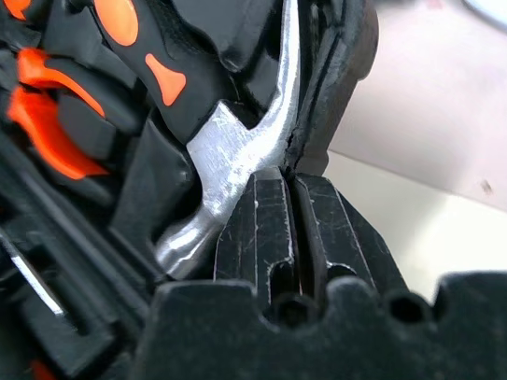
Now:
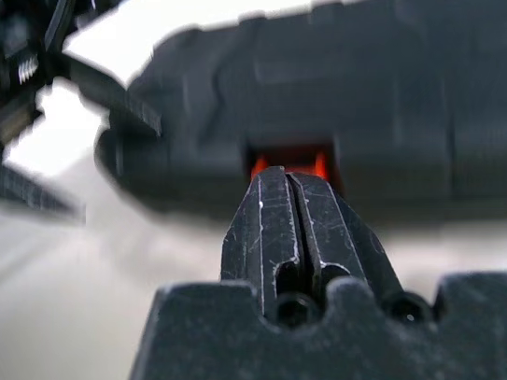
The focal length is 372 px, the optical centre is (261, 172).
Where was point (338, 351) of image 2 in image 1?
on the gripper
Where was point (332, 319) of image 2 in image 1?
on the gripper
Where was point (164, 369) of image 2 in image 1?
on the gripper
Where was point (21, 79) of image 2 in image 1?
out of view
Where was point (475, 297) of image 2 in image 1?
on the gripper
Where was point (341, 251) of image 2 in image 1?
on the gripper
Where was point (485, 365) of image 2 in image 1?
on the gripper
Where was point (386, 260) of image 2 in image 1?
on the gripper
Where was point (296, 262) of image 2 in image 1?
on the gripper
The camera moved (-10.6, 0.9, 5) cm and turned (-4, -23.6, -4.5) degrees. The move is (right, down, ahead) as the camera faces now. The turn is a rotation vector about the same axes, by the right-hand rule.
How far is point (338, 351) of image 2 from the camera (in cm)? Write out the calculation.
Match in image 1: it moves with the camera, so can't triangulate
Depth by eye ≈ 4.4 cm
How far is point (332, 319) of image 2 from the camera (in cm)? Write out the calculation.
Match in image 1: it moves with the camera, so can't triangulate
Depth by eye ≈ 5.0 cm
